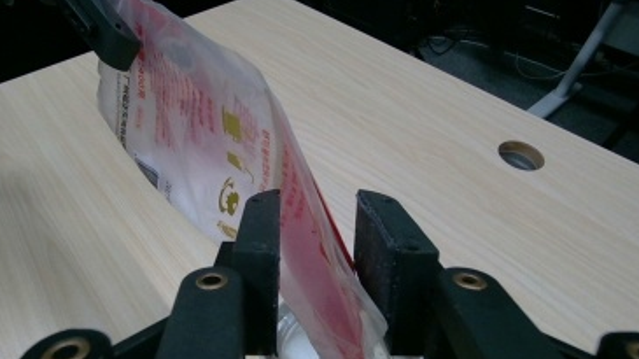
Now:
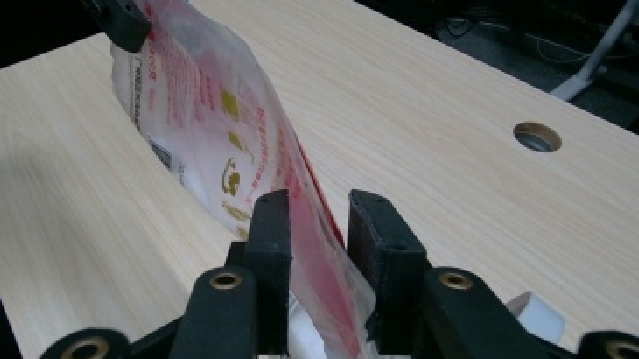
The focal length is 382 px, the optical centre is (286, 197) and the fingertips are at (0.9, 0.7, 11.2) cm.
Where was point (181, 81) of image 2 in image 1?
[174, 101]
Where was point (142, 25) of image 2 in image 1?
[132, 44]
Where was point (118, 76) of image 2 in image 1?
[104, 93]
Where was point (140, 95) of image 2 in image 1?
[127, 113]
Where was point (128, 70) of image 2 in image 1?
[116, 88]
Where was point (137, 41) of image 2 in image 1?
[126, 59]
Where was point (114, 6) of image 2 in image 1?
[104, 24]
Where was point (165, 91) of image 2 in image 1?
[154, 110]
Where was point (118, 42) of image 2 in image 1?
[106, 60]
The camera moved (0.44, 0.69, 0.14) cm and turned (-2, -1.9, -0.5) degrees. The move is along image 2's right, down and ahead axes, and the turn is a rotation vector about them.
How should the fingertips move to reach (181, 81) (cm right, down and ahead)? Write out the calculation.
In image 1: (174, 101)
Lens distortion: small
Without the rotation = (174, 101) rotated by (2, 1.9, 0.5) degrees = (188, 87)
Shift in x = 188 - 181 = 7 px, too small to triangulate
Depth by eye ~ 17.5 cm
Right of the camera = (x - centre x) * depth / focal length = (181 - 286) * 17.5 / 382 = -4.8 cm
Down from the camera = (y - centre y) * depth / focal length = (81 - 197) * 17.5 / 382 = -5.3 cm
Offset = (right, down, depth) - fingertips = (-4.8, -5.3, 17.5) - (0.9, 0.7, 11.2) = (-5.7, -6.0, 6.3) cm
Between the fingers? no
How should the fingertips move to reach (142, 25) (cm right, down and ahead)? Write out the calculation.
In image 1: (132, 44)
Lens distortion: small
Without the rotation = (132, 44) rotated by (2, 1.9, 0.5) degrees = (146, 29)
Shift in x = 146 - 142 = 4 px, too small to triangulate
Depth by eye ~ 18.0 cm
Right of the camera = (x - centre x) * depth / focal length = (142 - 286) * 18.0 / 382 = -6.8 cm
Down from the camera = (y - centre y) * depth / focal length = (25 - 197) * 18.0 / 382 = -8.1 cm
Offset = (right, down, depth) - fingertips = (-6.8, -8.1, 18.0) - (0.9, 0.7, 11.2) = (-7.7, -8.8, 6.8) cm
Between the fingers? no
